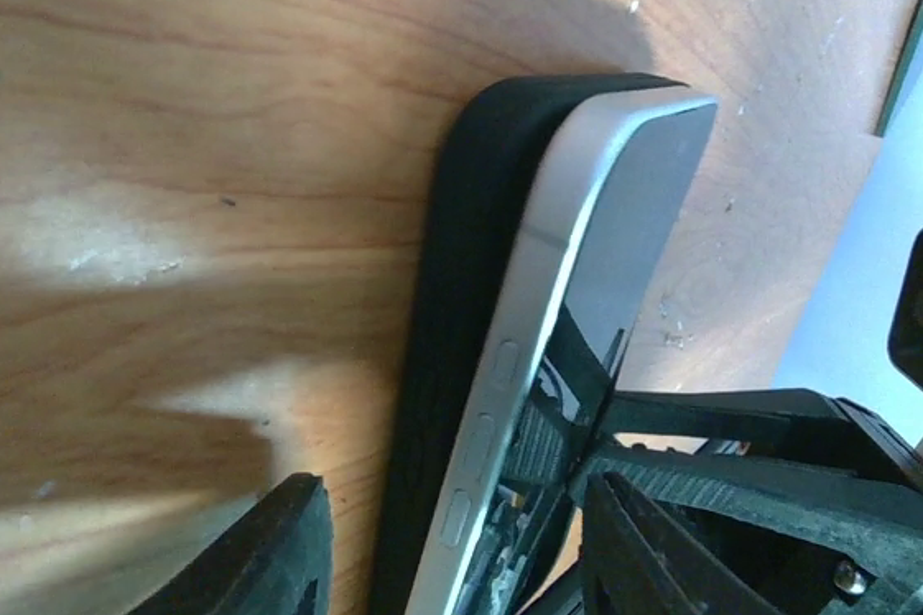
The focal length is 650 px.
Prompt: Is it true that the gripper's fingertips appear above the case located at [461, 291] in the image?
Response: No.

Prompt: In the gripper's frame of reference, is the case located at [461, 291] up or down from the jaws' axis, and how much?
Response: Up: 3.0 cm.

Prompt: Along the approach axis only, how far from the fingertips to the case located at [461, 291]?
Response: Approx. 1.2 cm.

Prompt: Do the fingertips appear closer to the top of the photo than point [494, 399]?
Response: No.

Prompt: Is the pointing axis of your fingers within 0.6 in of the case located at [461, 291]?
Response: No.

